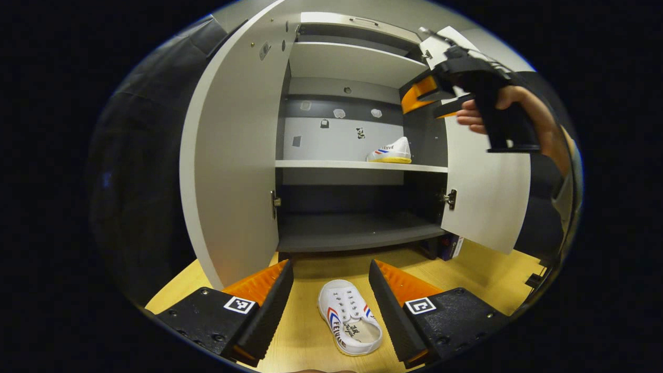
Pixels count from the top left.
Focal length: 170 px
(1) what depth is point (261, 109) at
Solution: 21.5 centimeters.
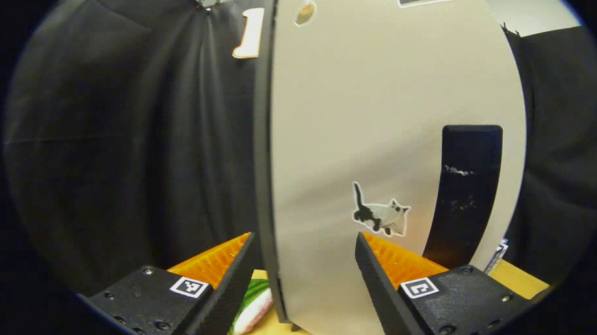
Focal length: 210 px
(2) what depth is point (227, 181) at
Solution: 75.7 centimeters.
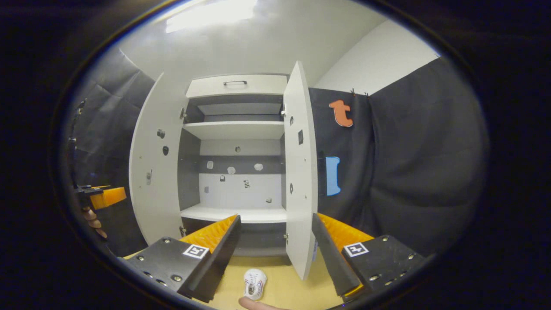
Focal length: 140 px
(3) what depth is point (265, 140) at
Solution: 83.0 centimeters.
